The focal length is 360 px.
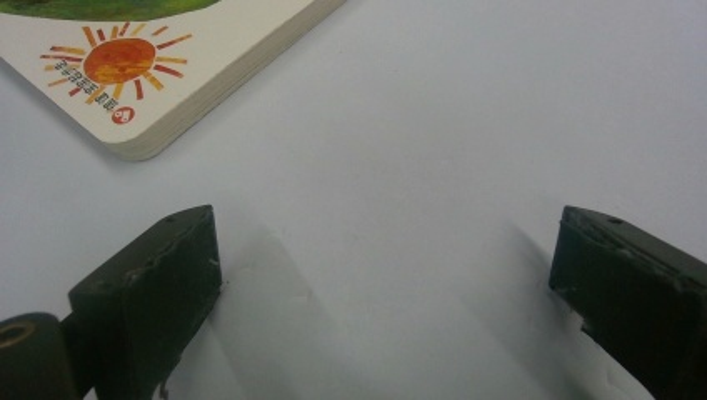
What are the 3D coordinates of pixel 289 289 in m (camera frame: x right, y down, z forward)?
(-0.017, 0.024, 0.098)

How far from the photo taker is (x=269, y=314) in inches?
3.73

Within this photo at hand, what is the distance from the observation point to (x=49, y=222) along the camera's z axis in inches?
4.19

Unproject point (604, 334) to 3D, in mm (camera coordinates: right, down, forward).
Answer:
(49, 26, 70)

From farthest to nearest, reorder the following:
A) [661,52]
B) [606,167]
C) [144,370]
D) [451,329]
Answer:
[661,52] > [606,167] > [451,329] > [144,370]

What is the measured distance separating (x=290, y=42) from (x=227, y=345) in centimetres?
10.9

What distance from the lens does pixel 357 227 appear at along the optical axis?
0.11 meters

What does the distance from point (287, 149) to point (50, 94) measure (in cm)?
7.7

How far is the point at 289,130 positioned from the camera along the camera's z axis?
4.78 inches

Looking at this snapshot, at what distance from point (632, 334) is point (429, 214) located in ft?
0.18

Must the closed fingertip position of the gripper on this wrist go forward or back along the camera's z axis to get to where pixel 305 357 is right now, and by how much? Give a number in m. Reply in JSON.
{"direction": "back", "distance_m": 0.023}

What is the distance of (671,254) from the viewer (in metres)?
0.06

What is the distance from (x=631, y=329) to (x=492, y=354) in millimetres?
34

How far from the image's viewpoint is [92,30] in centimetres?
12.7

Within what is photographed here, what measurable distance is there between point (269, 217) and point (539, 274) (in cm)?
7.8

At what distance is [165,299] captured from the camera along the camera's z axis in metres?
0.07

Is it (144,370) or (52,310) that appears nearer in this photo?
(144,370)

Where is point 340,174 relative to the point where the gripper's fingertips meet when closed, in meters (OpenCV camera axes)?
(-0.013, -0.014, 0.001)

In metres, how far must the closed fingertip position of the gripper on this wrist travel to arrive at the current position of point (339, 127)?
0.04

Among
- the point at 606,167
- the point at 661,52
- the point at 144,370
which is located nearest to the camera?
the point at 144,370

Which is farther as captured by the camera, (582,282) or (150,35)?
(150,35)

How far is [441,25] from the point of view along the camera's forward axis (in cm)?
14.5

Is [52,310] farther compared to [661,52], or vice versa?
[661,52]

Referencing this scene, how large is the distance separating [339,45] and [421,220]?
7.8cm

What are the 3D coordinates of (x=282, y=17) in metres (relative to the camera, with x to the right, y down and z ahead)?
(-0.026, -0.067, 0.132)

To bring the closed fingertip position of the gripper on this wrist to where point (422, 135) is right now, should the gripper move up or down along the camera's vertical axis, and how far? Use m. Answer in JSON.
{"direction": "up", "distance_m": 0.028}

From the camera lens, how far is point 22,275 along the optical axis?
9.9cm
